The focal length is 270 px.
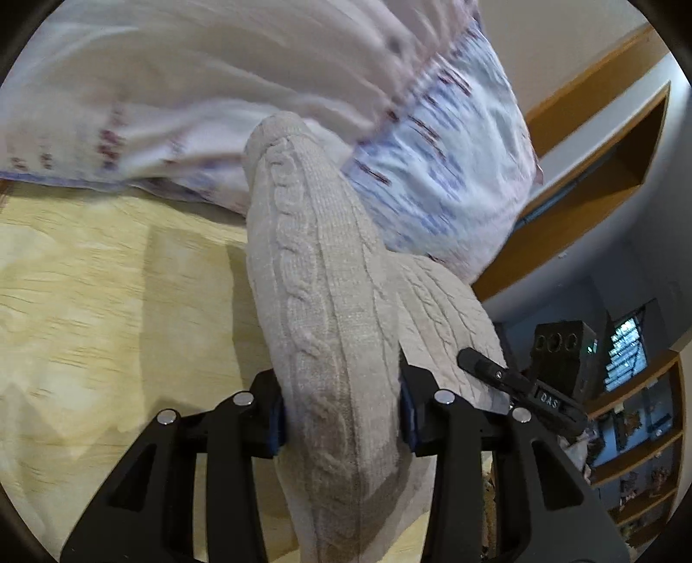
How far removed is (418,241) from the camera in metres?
0.342

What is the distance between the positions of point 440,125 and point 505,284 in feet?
5.282

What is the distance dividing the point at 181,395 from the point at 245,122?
0.198m

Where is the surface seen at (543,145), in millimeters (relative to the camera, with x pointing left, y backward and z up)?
(-481, -445, 333)

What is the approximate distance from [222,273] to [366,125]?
0.205 metres

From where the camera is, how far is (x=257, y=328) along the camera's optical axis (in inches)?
7.72

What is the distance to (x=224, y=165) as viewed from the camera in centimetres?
18.4

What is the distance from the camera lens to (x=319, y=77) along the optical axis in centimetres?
16.8

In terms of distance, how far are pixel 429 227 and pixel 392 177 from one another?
0.091 metres

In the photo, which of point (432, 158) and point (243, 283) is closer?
point (243, 283)

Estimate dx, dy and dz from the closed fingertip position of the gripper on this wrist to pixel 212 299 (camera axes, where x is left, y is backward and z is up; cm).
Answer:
(9.8, -5.0, 2.2)

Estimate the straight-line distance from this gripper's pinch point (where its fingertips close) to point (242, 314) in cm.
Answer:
10.1

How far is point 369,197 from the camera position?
28.6 cm

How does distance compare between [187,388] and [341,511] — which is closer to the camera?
[341,511]

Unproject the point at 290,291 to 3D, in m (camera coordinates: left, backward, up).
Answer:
(0.020, -0.099, -0.003)

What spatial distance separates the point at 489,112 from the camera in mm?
274

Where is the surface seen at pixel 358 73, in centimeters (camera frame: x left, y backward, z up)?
(-1.2, -17.8, 18.1)

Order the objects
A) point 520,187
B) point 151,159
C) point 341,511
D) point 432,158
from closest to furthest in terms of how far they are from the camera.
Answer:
1. point 341,511
2. point 151,159
3. point 432,158
4. point 520,187

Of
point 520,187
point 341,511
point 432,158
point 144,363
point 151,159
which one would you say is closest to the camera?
point 341,511

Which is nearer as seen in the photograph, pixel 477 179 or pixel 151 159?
pixel 151 159

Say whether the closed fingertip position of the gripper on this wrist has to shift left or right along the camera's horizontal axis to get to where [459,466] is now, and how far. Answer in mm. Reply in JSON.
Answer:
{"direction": "right", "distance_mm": 30}

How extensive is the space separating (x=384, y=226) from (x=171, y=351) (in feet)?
0.837

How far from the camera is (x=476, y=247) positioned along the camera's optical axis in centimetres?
40.2

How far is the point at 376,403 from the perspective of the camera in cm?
8.9

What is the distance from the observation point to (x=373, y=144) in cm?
27.8

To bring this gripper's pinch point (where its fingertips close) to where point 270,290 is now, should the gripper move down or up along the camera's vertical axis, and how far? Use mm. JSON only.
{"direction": "up", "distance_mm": 32}

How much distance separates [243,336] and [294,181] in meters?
0.121
